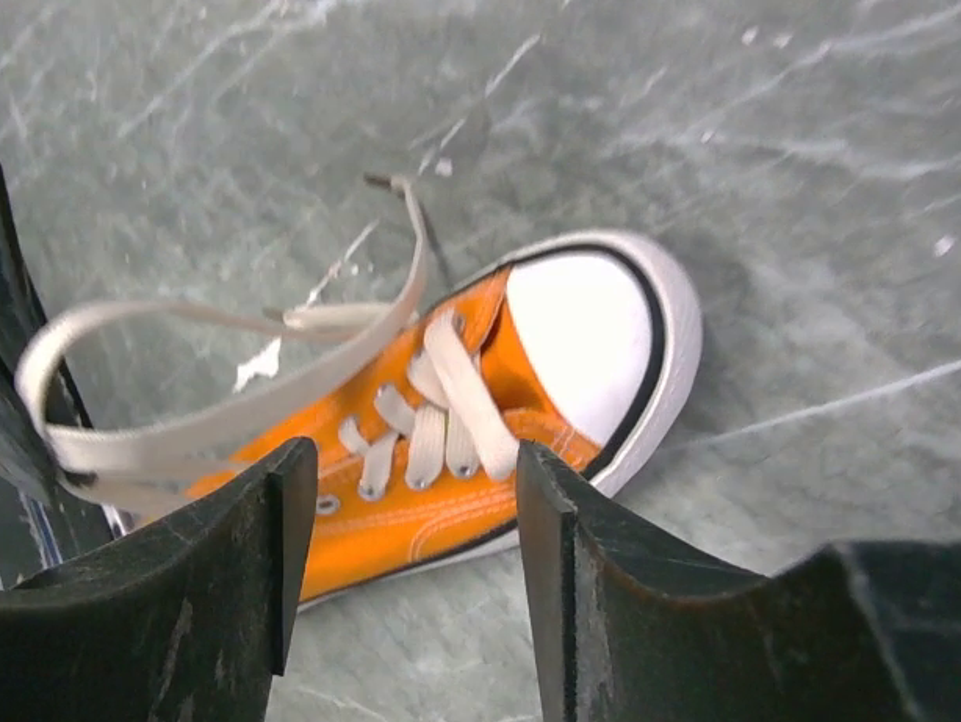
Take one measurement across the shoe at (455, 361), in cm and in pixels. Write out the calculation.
Physical span ~ 17.6 cm
Edge pixels: (110, 504), (682, 268)
Span in the image = sqrt((682 - 110)**2 + (504 - 268)**2) = 619 px
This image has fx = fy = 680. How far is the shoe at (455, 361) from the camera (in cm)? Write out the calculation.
Distance = focal length * physical span / span in the image = 680 * 17.6 / 619 = 19.3 cm
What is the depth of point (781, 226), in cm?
21.7
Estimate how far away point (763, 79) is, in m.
0.224
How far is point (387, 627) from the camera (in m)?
0.279
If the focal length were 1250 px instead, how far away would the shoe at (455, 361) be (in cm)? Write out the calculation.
Distance = focal length * physical span / span in the image = 1250 * 17.6 / 619 = 35.5 cm
